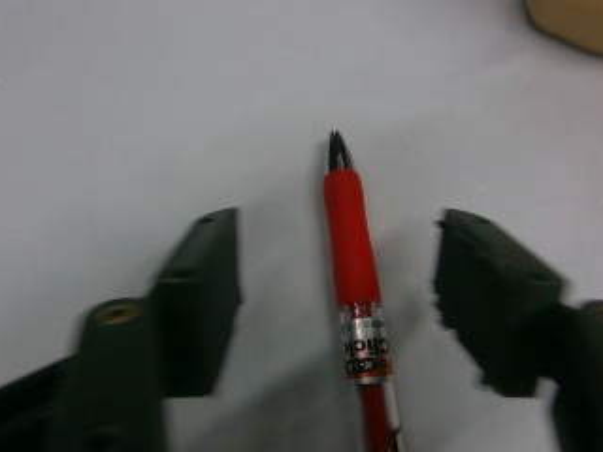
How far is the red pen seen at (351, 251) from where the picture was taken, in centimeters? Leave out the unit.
11.0
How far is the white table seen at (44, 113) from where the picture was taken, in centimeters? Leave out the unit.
14.1
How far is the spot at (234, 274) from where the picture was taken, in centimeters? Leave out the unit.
9.5
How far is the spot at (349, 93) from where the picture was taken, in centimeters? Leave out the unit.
14.3
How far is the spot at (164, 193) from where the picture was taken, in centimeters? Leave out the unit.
12.9
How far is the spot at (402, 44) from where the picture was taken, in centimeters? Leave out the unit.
15.1
